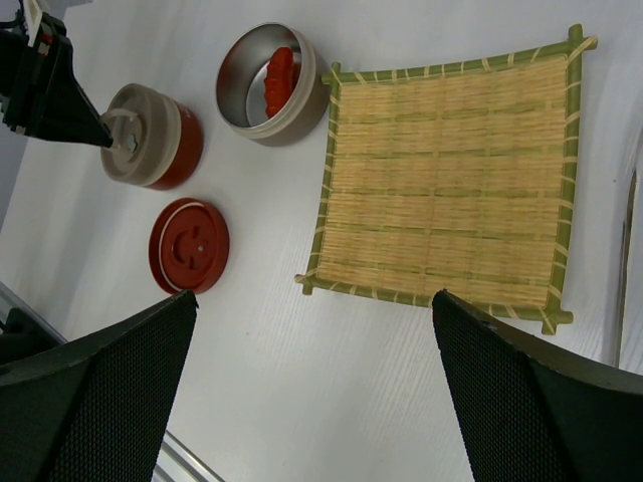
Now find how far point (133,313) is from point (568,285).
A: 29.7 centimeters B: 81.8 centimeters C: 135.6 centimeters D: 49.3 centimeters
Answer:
D
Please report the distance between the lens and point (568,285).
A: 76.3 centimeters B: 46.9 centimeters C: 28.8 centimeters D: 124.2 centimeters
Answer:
C
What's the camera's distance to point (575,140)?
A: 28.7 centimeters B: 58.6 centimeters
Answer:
A
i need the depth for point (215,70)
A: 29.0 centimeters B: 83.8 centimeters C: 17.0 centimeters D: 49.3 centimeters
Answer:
D
